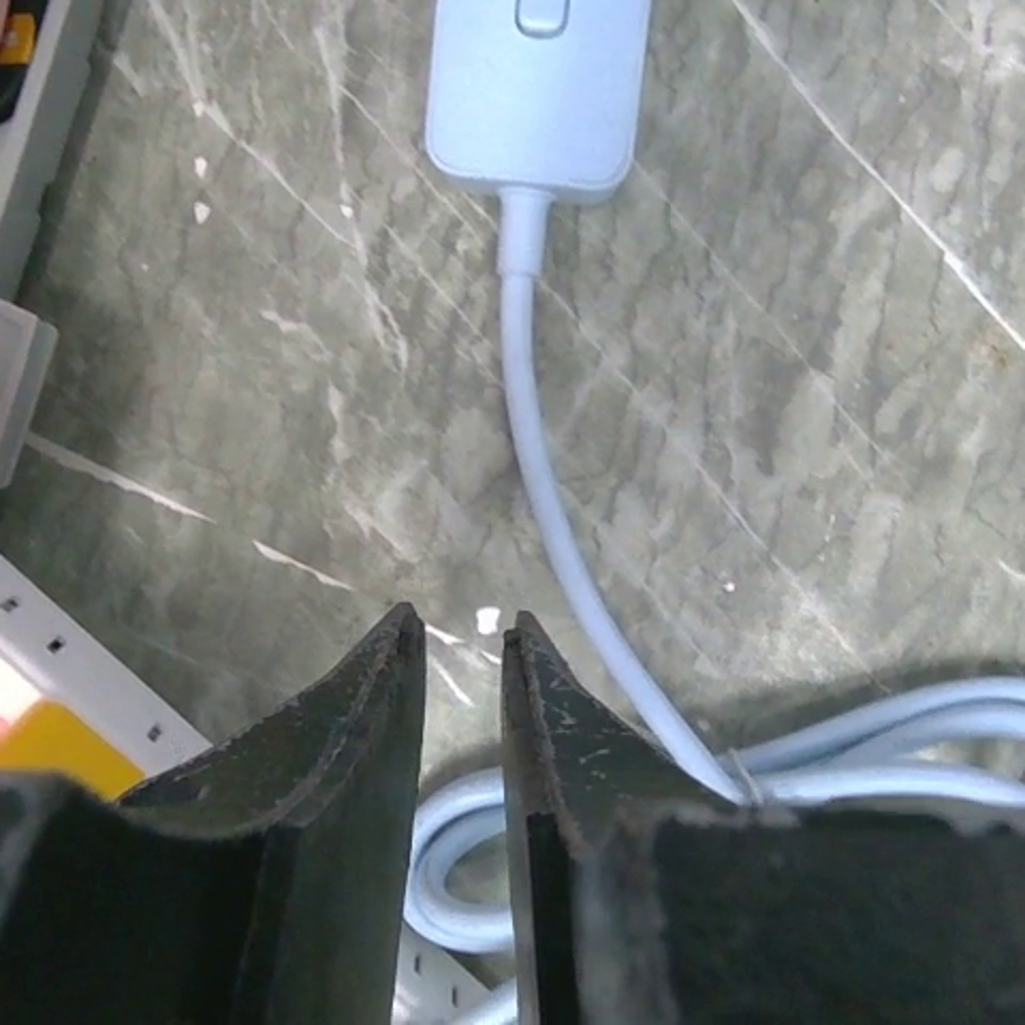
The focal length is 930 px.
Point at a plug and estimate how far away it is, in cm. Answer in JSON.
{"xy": [539, 58], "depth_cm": 18.8}
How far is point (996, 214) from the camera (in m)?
0.213
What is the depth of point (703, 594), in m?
0.229
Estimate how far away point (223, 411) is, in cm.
22.9
